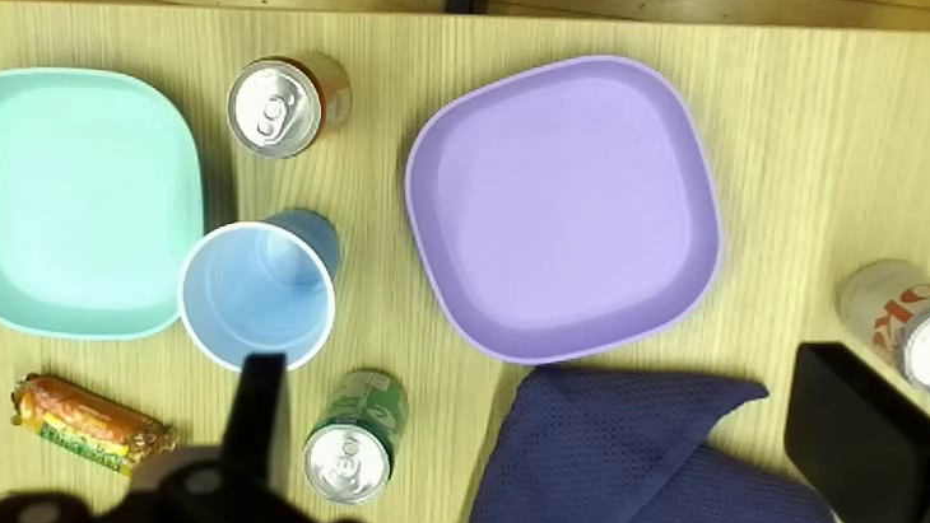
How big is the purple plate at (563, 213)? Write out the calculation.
Physical size ~ 18.5 cm
Edges: (421, 258), (706, 163)
Size in the image = sqrt((706 - 421)**2 + (258 - 163)**2) = 300 px
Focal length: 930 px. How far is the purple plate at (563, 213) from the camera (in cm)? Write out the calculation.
Distance from the camera = focal length * physical size / size in the image = 930 * 18.5 / 300 = 57.4 cm
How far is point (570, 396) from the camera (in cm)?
61.5
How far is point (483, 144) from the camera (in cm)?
60.6
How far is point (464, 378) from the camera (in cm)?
65.0
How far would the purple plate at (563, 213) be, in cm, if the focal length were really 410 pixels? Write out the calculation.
Distance from the camera = focal length * physical size / size in the image = 410 * 18.5 / 300 = 25.3 cm
